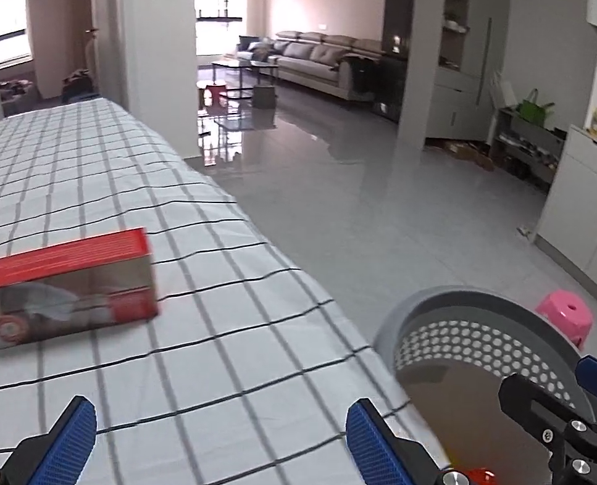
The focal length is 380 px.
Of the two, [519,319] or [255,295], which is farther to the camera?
[519,319]

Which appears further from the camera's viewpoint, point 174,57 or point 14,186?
point 174,57

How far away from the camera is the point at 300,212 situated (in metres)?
2.015

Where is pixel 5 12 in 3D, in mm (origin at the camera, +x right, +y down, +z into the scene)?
(-4014, -3792, 3636)

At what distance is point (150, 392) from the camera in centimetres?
18.8

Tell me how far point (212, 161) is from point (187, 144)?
0.239m

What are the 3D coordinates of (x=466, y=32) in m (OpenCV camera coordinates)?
(1.665, -2.007, 2.937)

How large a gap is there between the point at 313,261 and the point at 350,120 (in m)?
2.792

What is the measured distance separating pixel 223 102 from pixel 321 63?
164.2 cm

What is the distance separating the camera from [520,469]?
0.314 m

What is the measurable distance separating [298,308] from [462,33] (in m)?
3.734

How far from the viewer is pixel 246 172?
2394 mm

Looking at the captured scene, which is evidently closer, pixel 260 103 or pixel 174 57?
pixel 174 57

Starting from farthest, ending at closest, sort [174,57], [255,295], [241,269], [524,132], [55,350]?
[524,132] → [174,57] → [241,269] → [255,295] → [55,350]

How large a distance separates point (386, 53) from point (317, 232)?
3.329 meters

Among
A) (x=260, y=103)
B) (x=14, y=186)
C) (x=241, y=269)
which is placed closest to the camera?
(x=241, y=269)

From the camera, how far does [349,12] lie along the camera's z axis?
4.655 metres

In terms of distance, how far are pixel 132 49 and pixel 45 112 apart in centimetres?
127.3

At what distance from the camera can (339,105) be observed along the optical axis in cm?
457.3

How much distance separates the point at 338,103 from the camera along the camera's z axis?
15.378ft

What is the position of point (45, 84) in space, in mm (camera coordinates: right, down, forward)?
(-3539, -2557, 4382)

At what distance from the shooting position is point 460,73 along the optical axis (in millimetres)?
3151

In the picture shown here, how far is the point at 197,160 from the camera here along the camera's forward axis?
8.188 feet
